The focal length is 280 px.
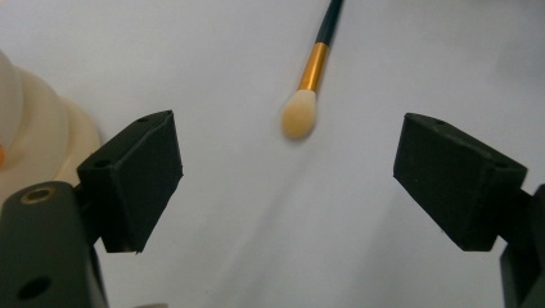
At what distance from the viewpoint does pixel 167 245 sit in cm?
18.4

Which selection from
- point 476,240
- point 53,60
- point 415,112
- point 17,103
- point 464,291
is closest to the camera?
point 476,240

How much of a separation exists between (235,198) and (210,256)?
41 mm

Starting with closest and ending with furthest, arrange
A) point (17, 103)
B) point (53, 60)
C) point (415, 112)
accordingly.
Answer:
point (17, 103) → point (415, 112) → point (53, 60)

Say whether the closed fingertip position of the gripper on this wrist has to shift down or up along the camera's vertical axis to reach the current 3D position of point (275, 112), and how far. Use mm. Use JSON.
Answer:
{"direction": "up", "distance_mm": 28}

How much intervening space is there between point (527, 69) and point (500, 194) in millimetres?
228

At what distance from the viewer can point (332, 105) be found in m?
0.22

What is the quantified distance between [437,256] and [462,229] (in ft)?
0.40

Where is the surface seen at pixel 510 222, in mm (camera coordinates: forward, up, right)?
(69, -17, 59)

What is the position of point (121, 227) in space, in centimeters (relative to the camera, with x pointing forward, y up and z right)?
(7.2, -1.9, -3.9)

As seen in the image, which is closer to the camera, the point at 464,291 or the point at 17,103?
the point at 17,103

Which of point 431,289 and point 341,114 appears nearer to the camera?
point 431,289

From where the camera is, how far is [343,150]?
204mm

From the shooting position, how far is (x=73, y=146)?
0.576ft

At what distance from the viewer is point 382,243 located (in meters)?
0.18

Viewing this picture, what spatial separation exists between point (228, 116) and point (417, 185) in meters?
0.15

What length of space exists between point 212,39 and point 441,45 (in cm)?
19.6

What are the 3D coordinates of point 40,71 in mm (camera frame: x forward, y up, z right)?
(238, 71, -199)

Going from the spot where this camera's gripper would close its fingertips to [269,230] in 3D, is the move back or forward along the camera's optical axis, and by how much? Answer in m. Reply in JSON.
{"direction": "forward", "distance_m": 0.078}

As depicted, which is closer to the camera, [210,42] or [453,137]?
[453,137]

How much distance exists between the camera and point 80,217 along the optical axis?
0.06 m

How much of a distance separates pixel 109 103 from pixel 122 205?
188 millimetres

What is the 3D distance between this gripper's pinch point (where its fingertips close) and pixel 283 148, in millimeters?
98

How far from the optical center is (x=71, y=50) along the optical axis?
0.24m

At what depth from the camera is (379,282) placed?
172mm

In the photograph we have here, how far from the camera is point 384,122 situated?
211mm

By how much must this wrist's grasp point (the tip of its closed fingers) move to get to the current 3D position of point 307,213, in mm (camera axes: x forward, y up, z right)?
(81, -45, 19)
